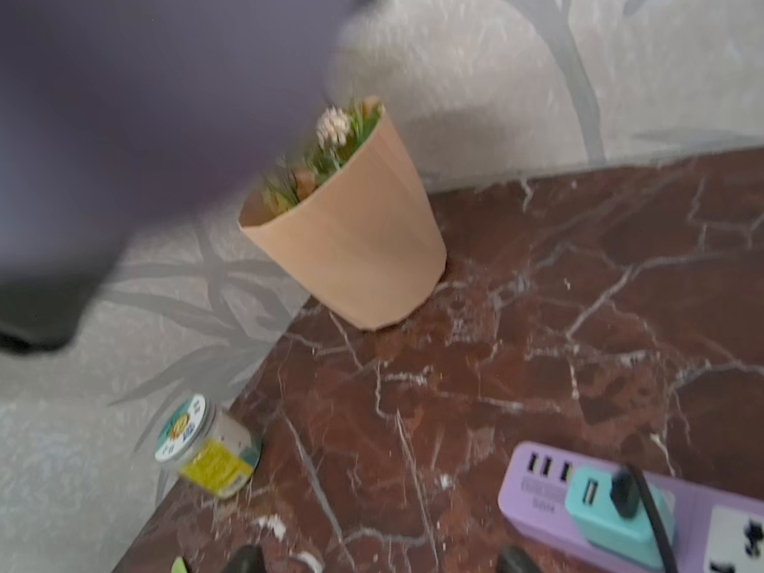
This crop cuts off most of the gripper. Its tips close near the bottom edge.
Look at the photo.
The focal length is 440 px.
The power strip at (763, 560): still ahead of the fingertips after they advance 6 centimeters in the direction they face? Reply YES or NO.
YES.
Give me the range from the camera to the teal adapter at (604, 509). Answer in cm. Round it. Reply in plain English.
From the viewpoint of this photo, the teal adapter at (604, 509) is 21 centimeters away.
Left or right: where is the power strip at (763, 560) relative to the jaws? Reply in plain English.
In this image, the power strip at (763, 560) sits on the gripper's right.
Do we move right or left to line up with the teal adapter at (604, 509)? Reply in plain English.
To grasp the teal adapter at (604, 509), the jaws have to slide right.
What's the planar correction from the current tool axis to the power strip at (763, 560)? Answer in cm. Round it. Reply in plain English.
In the tool frame, pointing the fingers straight at the power strip at (763, 560) calls for a shift of 18 centimeters to the right and 10 centimeters down.
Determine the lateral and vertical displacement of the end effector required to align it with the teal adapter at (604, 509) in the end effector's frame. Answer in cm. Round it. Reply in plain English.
To line the gripper up with the teal adapter at (604, 509) in its own frame, it should move 11 centimeters to the right and 8 centimeters down.
